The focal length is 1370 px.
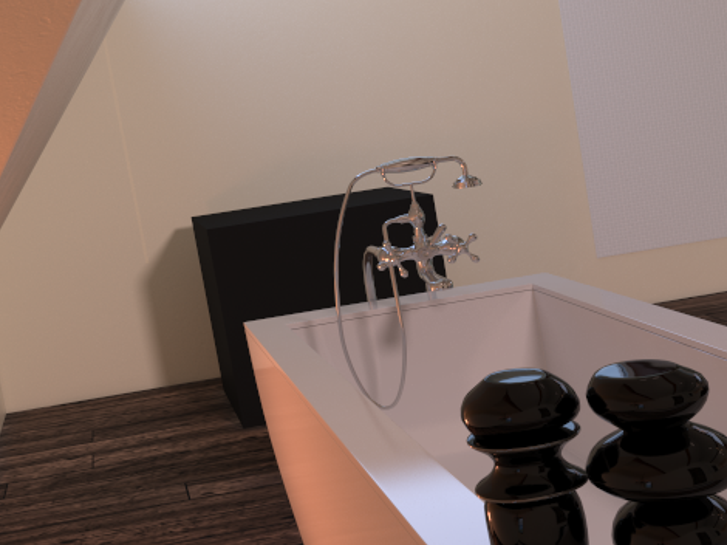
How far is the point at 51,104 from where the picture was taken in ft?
8.40

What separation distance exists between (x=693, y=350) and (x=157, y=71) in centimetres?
399

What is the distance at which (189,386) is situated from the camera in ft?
20.1

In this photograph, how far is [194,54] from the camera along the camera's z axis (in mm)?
6065

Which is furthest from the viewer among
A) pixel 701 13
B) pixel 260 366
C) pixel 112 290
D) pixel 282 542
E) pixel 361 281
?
pixel 701 13

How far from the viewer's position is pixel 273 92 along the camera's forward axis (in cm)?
615

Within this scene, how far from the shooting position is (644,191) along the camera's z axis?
6536mm

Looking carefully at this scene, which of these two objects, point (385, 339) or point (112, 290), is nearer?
point (385, 339)

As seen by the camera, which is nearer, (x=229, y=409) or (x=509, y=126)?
(x=229, y=409)

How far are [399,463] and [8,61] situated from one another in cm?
78

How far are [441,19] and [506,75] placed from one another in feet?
1.31

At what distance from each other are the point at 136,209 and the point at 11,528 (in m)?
2.13

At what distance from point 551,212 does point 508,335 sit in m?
3.14

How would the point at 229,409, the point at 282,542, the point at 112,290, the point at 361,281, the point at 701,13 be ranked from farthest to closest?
1. the point at 701,13
2. the point at 112,290
3. the point at 229,409
4. the point at 361,281
5. the point at 282,542

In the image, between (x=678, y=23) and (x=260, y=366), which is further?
(x=678, y=23)

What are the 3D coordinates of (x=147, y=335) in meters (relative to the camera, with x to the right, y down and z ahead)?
(-0.98, 0.28, 6.16)

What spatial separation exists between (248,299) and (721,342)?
287 cm

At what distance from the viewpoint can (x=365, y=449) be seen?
6.68 ft

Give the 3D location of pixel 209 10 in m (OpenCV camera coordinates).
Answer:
(-0.69, -1.17, 6.06)

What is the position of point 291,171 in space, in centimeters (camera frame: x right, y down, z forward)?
(-33, -46, 620)

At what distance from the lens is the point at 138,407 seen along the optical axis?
5811mm

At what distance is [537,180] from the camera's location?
6431 mm

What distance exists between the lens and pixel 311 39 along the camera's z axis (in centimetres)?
616
